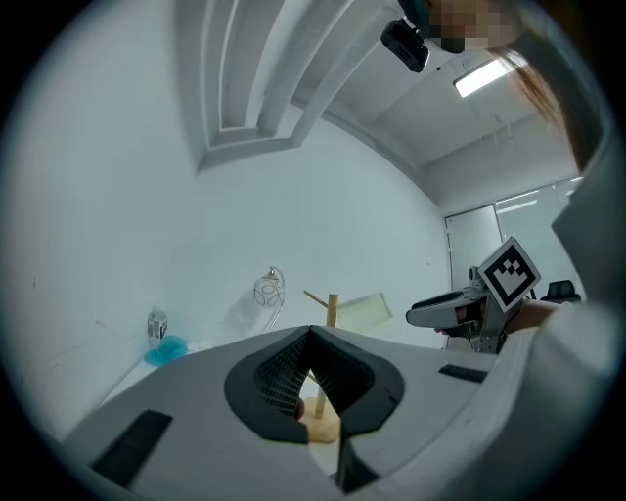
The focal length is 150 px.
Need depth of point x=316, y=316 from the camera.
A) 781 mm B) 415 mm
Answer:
A) 781 mm
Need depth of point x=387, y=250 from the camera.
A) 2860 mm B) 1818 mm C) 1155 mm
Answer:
C) 1155 mm
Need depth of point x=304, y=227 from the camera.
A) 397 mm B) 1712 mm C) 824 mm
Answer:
C) 824 mm
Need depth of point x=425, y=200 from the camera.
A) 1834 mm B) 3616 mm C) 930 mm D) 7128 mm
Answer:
A) 1834 mm
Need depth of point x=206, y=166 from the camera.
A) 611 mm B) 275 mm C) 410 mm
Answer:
A) 611 mm
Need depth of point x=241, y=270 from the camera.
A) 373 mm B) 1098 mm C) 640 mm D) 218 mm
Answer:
C) 640 mm
